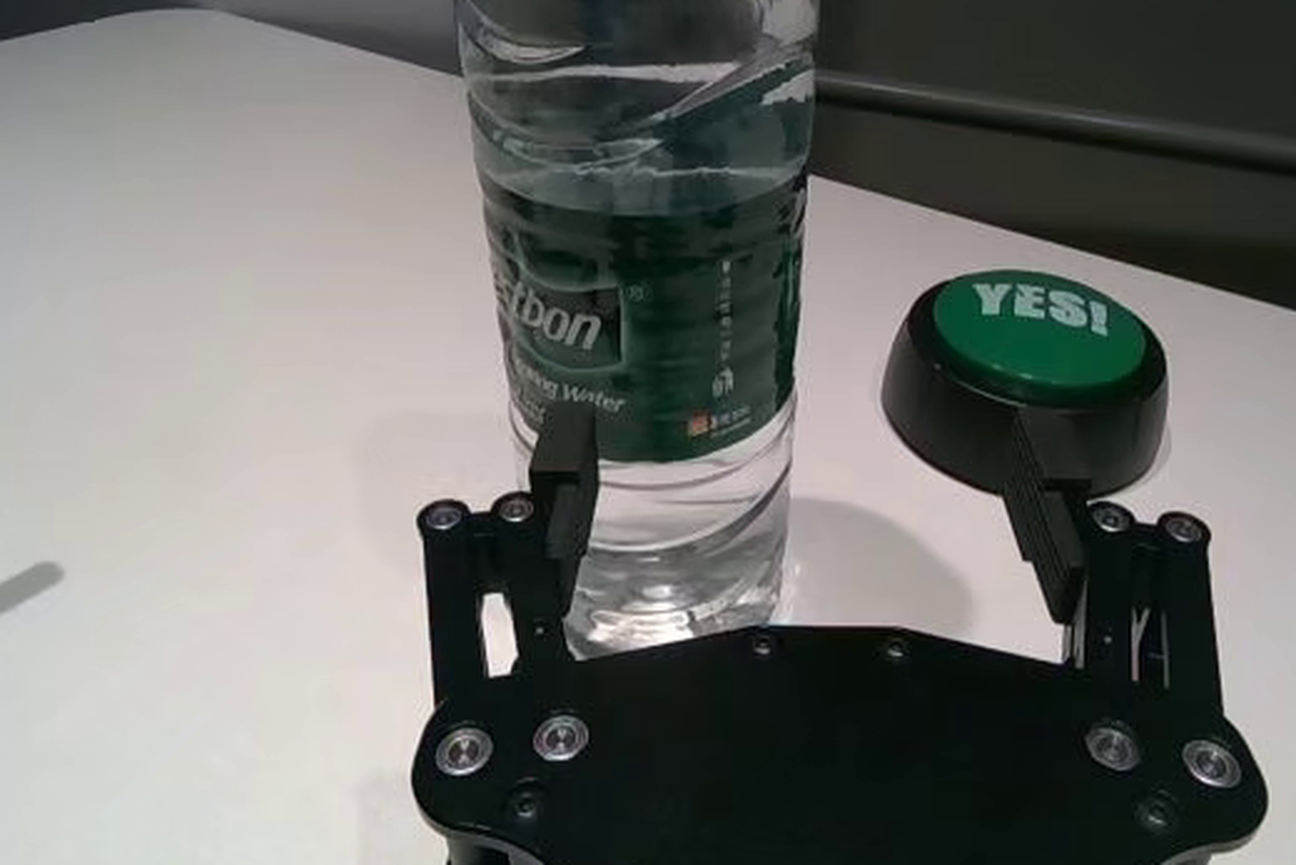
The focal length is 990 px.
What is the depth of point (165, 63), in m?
0.588
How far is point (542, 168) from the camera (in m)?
0.155
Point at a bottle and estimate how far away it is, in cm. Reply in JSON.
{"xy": [596, 208], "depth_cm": 15.6}
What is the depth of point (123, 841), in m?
0.192
